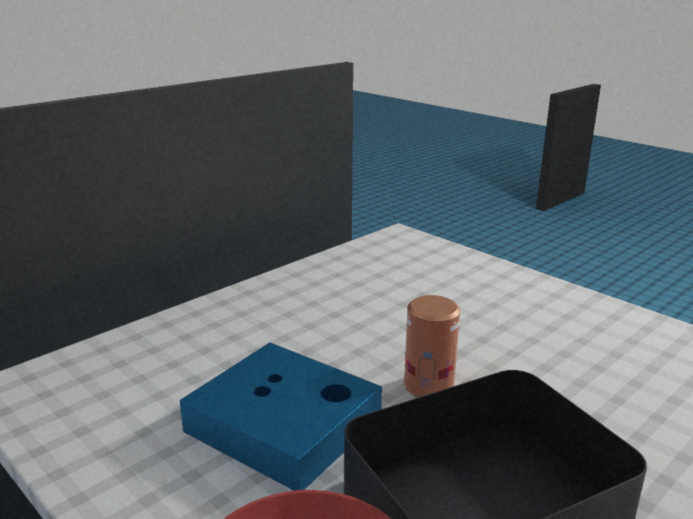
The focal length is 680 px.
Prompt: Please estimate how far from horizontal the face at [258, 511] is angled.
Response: 53°.

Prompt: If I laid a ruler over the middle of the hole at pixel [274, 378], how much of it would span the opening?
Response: 1.9 cm.

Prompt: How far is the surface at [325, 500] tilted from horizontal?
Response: 53°.

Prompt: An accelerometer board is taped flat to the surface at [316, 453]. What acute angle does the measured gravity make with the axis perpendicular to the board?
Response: 90°.

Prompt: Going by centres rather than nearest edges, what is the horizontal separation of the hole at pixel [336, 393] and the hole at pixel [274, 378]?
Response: 8.1 cm.

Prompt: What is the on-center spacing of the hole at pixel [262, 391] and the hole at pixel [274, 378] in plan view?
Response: 3.0 cm.

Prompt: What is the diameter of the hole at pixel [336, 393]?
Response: 3.7 cm.

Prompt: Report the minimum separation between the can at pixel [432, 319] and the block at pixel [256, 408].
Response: 6.0 cm.

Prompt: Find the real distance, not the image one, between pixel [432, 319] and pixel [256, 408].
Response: 23.4 cm.

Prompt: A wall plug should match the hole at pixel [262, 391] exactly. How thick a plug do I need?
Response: 2.2 cm.

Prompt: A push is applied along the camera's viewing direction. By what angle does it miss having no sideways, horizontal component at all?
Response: 66°.

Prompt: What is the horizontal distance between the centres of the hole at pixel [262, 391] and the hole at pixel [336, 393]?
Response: 8.8 cm.

